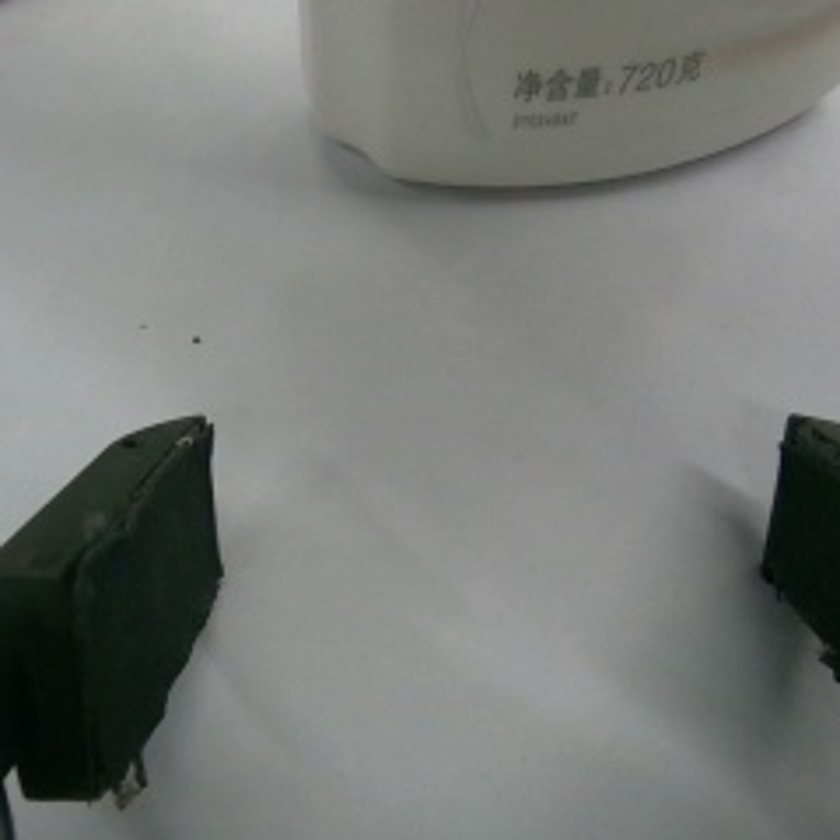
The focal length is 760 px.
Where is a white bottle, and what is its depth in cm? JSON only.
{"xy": [481, 92], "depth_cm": 11.3}
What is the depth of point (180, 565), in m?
0.080
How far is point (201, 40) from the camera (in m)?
0.155
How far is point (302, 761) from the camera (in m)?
0.093
